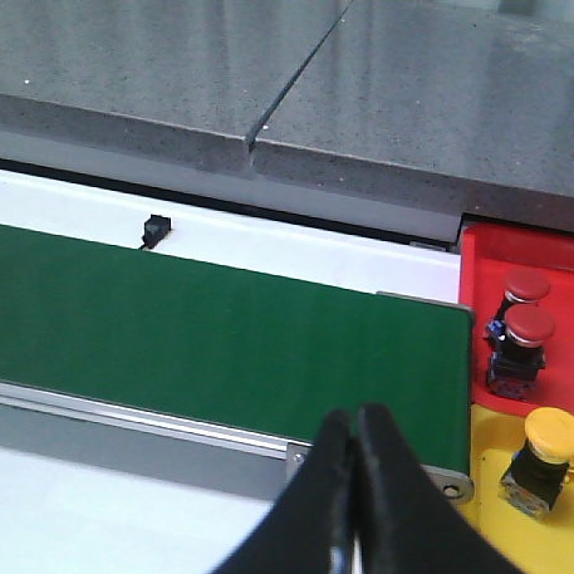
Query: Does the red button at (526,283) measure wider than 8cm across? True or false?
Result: False
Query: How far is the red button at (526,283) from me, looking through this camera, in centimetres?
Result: 49.9cm
